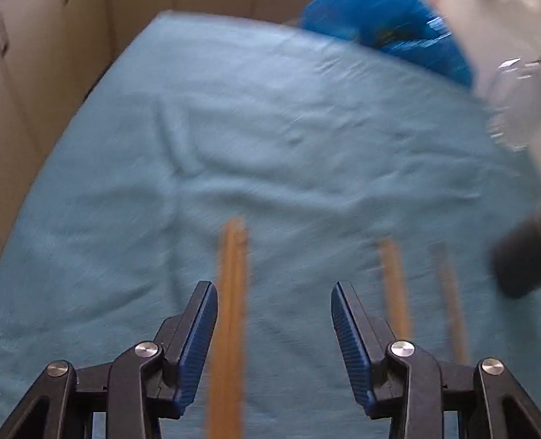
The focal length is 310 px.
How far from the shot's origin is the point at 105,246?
0.22m

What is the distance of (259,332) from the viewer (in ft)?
0.69

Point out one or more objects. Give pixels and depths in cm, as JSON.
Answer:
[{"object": "blue cloth", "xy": [278, 133], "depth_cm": 31.4}]

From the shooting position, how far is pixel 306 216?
0.877 feet

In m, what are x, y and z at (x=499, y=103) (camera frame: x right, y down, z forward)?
(0.393, -0.197, 0.402)

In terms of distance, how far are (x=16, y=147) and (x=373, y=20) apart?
1182mm

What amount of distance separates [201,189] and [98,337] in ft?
0.48

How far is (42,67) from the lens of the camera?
816 millimetres

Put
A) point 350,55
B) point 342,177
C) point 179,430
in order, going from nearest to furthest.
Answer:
1. point 179,430
2. point 342,177
3. point 350,55

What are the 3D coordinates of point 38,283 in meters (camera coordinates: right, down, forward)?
(-0.180, 0.051, 0.189)

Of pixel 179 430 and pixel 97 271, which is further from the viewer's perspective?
pixel 97 271

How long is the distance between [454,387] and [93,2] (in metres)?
1.60

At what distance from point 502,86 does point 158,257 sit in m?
0.56

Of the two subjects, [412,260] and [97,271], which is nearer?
[97,271]

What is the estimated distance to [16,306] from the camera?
0.17m

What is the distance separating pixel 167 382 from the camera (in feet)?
0.24

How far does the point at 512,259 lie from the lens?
24.1 cm

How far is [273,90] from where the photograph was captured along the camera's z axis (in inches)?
13.78
